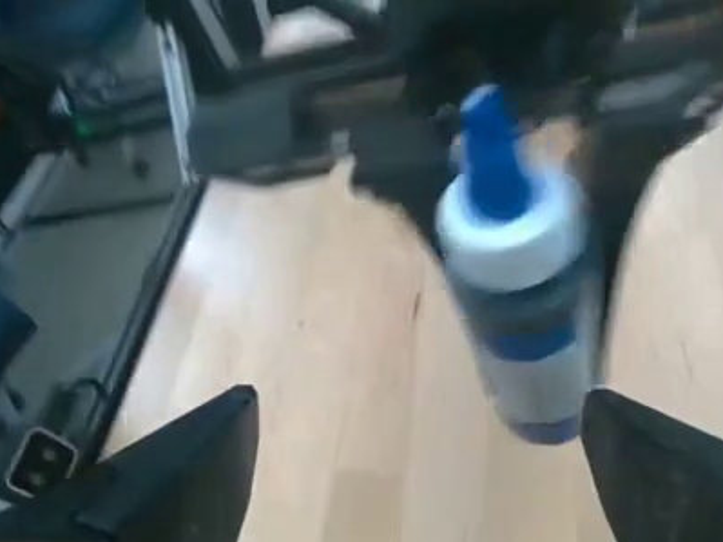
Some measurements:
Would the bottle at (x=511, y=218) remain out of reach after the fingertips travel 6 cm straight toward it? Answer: No
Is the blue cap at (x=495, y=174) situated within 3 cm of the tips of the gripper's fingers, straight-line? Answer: No
